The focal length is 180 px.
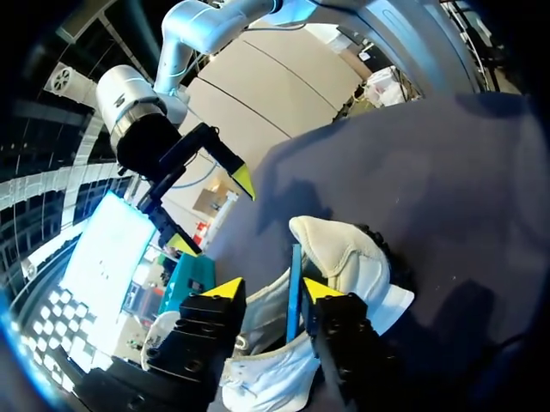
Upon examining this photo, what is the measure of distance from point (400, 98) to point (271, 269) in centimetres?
200.1

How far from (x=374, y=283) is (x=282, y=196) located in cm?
41.2

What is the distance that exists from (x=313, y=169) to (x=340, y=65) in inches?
108.83

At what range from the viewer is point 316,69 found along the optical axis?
6.405 feet

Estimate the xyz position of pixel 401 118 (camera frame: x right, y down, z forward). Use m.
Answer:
(0.228, -0.165, 0.233)

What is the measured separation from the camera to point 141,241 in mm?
1263

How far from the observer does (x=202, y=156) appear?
2028 mm

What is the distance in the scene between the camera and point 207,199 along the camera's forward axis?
1.733m

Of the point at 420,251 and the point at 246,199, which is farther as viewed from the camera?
the point at 246,199

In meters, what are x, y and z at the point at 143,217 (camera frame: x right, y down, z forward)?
(-1.173, 0.067, 1.343)

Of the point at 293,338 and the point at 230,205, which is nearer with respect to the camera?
the point at 293,338

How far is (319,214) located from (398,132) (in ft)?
0.671

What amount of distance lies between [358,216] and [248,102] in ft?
7.182

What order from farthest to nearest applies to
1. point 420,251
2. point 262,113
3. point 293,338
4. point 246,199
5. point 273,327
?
point 262,113, point 246,199, point 273,327, point 420,251, point 293,338

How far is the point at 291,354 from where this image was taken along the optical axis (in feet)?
0.301

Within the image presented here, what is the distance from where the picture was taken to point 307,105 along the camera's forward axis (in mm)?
2116

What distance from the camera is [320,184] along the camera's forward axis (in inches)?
14.21

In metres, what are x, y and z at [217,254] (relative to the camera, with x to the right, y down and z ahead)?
(-0.245, 0.195, 0.757)

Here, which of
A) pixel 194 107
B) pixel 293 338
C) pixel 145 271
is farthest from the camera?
pixel 145 271

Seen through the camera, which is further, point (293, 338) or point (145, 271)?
point (145, 271)

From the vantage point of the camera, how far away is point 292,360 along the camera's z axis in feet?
0.301

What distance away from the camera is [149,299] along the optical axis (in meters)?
2.291

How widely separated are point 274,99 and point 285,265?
7.373 ft
